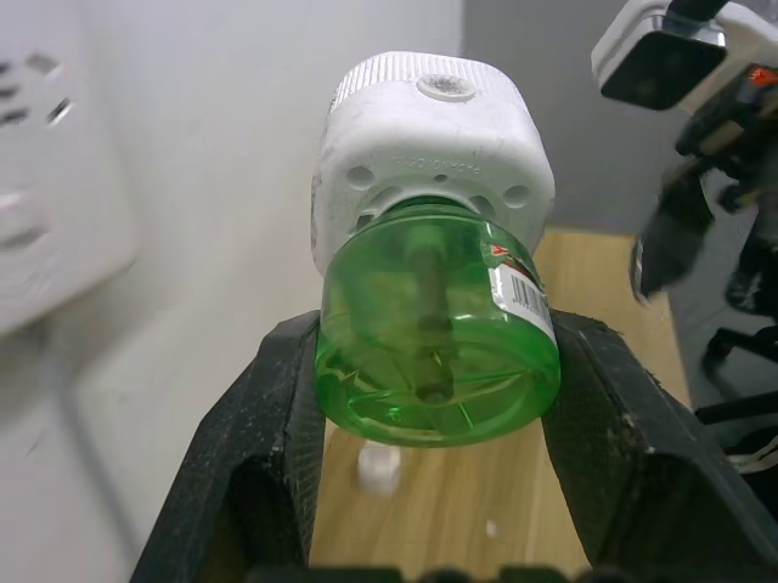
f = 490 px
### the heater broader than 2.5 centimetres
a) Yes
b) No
a

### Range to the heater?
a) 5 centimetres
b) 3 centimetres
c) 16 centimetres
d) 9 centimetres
d

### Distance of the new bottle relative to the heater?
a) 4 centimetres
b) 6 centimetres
a

